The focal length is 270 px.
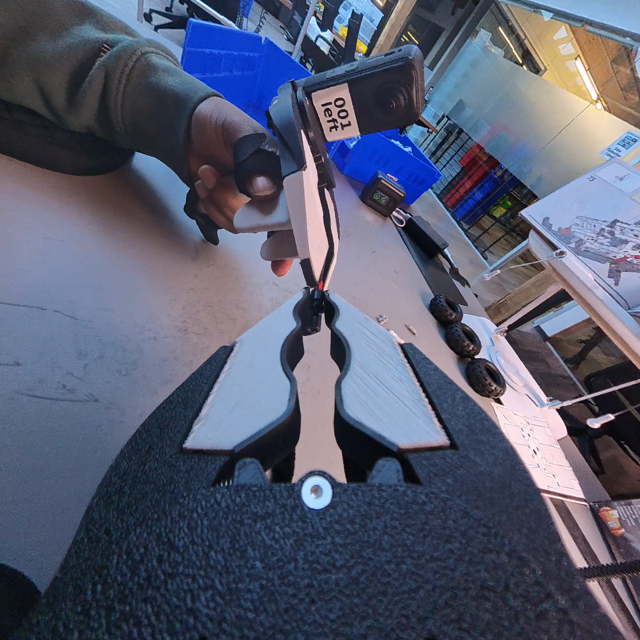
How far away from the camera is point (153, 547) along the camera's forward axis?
4.5cm

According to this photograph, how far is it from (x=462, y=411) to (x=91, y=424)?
17.7cm

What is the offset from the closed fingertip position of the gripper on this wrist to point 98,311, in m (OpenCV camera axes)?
(-0.145, 0.009, 0.024)

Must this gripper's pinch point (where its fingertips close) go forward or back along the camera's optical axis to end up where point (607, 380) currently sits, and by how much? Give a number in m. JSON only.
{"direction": "forward", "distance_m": 1.580}

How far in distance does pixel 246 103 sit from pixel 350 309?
2.014ft

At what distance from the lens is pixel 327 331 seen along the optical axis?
281 millimetres

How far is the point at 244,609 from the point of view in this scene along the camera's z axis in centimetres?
3.9

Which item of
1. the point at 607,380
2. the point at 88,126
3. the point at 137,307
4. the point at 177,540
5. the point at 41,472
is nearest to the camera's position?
the point at 177,540

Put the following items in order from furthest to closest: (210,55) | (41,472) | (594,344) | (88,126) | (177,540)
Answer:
(594,344), (210,55), (88,126), (41,472), (177,540)

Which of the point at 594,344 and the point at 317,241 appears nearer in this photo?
the point at 317,241

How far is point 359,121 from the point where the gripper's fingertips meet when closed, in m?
0.158

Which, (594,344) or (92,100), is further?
(594,344)

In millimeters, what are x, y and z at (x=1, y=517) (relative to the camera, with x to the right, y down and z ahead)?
(-132, 82, 111)

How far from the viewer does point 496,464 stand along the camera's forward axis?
60mm

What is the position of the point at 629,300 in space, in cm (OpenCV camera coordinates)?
(36.0, -2.2, 31.3)

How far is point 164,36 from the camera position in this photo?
2.299 m

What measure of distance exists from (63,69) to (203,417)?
279 mm

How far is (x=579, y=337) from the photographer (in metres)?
3.156

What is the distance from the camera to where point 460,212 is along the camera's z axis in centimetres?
456.8

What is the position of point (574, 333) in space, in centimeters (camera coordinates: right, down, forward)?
(299.8, 15.9, 316.7)

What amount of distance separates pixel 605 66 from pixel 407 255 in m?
5.004

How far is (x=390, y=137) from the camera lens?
0.773 meters

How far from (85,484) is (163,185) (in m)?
0.268

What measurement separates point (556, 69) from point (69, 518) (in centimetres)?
577.2

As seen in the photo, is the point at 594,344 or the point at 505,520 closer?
the point at 505,520

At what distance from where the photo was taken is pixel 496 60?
417.5 cm

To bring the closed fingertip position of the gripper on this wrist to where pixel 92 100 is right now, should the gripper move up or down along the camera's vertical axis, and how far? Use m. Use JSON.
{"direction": "up", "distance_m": 0.148}
